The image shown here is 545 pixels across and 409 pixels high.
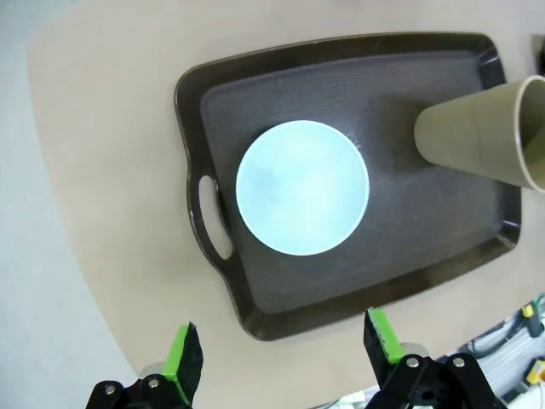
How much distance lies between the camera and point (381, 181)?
317 millimetres

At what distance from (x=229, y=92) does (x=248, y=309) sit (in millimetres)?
227

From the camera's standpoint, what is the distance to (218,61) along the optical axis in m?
0.26

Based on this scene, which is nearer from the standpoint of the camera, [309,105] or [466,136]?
[466,136]

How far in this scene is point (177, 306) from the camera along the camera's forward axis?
327 mm

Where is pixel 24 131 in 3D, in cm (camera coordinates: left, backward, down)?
(35.2, -32.8, -11.2)

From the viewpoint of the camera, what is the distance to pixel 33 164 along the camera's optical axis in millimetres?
368

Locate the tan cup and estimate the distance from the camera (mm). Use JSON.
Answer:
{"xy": [480, 131], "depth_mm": 191}

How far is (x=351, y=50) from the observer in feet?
0.92

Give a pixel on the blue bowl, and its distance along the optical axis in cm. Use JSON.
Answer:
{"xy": [302, 200], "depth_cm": 27.7}

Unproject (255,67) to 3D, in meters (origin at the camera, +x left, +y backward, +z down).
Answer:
(0.015, -0.277, -0.138)

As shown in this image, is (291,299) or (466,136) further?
(291,299)

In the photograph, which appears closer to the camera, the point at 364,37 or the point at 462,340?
the point at 364,37

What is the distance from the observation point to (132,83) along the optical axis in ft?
0.91

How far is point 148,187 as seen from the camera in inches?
11.78

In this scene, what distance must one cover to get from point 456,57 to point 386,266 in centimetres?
27.0

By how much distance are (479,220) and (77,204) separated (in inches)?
19.28

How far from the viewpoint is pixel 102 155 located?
0.29 m

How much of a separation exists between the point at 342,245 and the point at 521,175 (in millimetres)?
200
